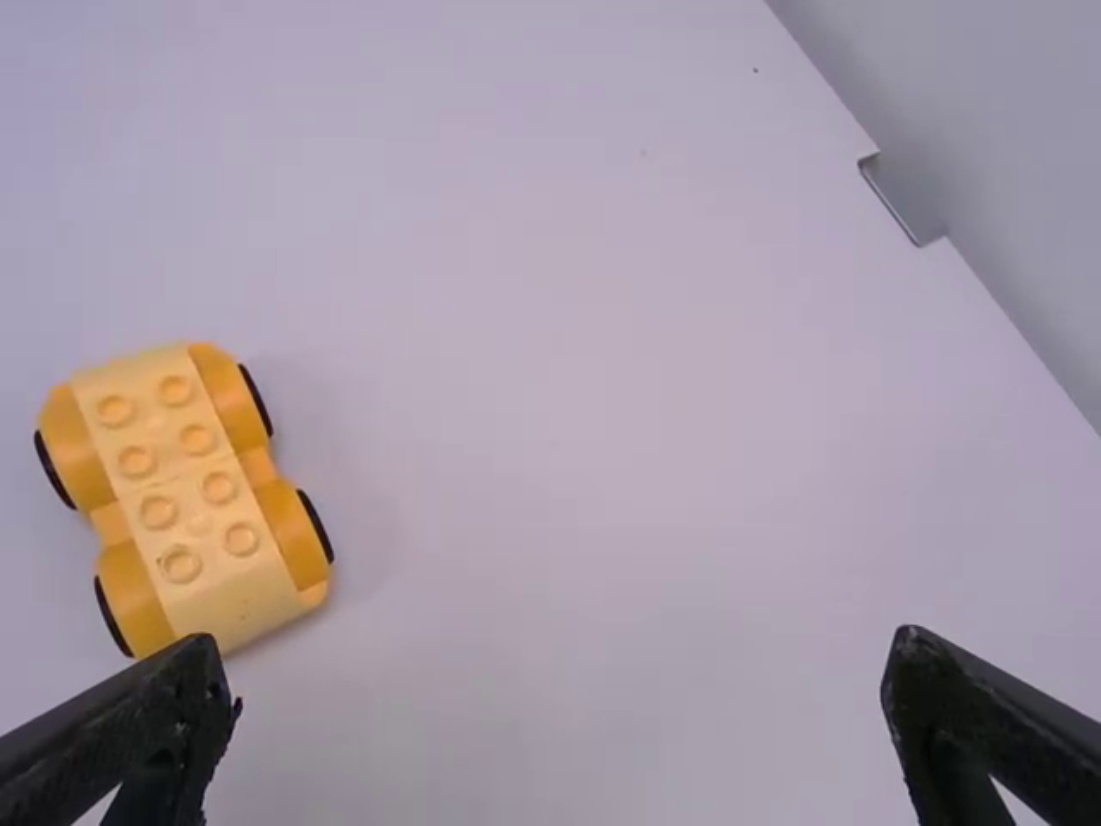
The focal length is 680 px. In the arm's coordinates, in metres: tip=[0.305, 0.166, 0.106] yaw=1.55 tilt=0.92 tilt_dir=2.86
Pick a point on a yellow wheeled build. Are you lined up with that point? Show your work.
Yellow wheeled build: at (150, 443)
Going straight down, the gripper lands at: (418, 700)
Error right in the picture ≈ -0.083 m
Error up in the picture ≈ 0.062 m
Picture right, in the arm's axes = (cos(yaw), sin(yaw)) = (cos(1.55), sin(1.55)) = (0.021, 1.000)
Picture up, in the arm's axes = (-sin(yaw), cos(yaw)) = (-1.000, 0.021)
Move = error right × picture right + error up × picture up = -0.083 × (0.021, 1.000) + 0.062 × (-1.000, 0.021) = (-0.064, -0.082) m
New position = tip + move = (0.305, 0.166) + (-0.064, -0.082) = (0.241, 0.084) m
Length of the move = √((-0.064)² + (-0.082)²) = 0.104 m
Lined up (within 0.02 m)? 0.104 ≥ 0.02, so no
